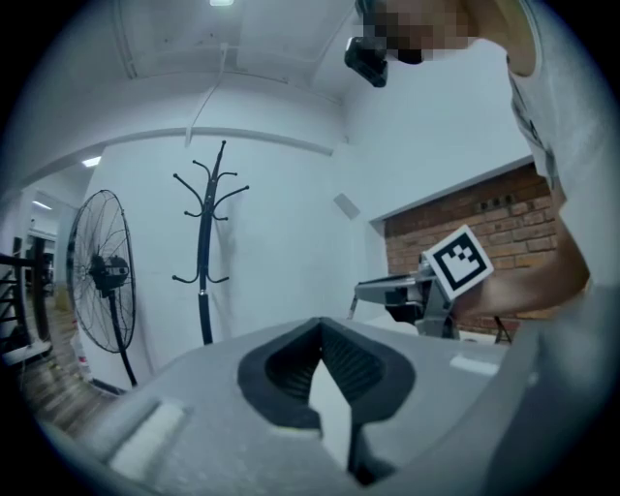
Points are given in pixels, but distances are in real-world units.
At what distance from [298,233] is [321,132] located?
1.028 meters

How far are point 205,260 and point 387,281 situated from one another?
728 millimetres

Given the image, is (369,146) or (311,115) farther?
(311,115)

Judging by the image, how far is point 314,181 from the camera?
1.130m

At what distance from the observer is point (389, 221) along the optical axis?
1.063m

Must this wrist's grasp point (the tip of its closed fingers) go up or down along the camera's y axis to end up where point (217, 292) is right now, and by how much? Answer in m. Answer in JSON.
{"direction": "down", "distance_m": 0.215}

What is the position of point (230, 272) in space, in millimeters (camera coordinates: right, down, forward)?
(-514, 155, 807)

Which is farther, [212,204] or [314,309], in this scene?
[314,309]

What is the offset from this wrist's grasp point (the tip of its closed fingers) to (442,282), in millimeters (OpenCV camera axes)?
(133, -14, 21)

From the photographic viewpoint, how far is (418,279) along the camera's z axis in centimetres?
16.0

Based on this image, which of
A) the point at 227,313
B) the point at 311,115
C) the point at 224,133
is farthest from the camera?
the point at 311,115

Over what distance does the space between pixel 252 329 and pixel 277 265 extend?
43.8 cm

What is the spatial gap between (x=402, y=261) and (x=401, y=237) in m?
0.166

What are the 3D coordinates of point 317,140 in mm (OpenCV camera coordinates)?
(18, -951, 1143)

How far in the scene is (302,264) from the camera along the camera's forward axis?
991 millimetres

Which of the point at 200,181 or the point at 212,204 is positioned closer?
the point at 212,204

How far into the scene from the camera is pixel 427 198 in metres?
0.674

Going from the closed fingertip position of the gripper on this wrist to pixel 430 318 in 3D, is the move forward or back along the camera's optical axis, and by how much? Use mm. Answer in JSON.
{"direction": "forward", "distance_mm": 33}

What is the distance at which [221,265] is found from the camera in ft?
2.599

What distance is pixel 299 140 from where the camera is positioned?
1.078 meters

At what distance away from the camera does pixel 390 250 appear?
104.8 cm

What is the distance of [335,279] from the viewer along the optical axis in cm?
107.1

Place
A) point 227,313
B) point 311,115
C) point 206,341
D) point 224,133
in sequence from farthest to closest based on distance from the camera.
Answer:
point 311,115
point 224,133
point 227,313
point 206,341

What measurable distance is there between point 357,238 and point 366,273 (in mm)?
277

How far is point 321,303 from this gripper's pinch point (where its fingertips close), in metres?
0.954

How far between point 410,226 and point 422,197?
0.259 m

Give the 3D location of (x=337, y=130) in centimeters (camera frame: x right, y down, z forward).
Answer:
(23.1, -121.0, 127.1)
